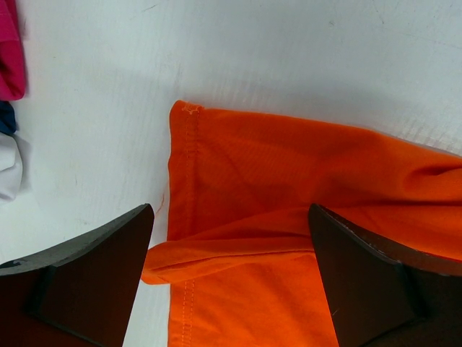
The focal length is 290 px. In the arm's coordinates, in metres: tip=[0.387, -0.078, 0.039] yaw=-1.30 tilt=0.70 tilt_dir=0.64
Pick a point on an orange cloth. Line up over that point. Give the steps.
Orange cloth: at (249, 171)
Spot straight below the gripper: (236, 196)
Error right in the image: about 0.009 m
Error up in the image: about 0.016 m
Image right, in the arm's axes = (cos(yaw), sin(yaw)) = (cos(-1.30), sin(-1.30)) = (0.267, -0.964)
Image up, in the arm's axes = (-sin(yaw), cos(yaw)) = (0.964, 0.267)
Move = error right * image right + error up * image up = 0.009 * (0.267, -0.964) + 0.016 * (0.964, 0.267) = (0.018, -0.004) m
New position = tip + move = (0.387, -0.078) + (0.018, -0.004) = (0.405, -0.082) m
Length of the move = sqrt(0.018^2 + (-0.004)^2) = 0.018 m
Lined up already (within 0.02 m)? 0.018 < 0.02, so yes
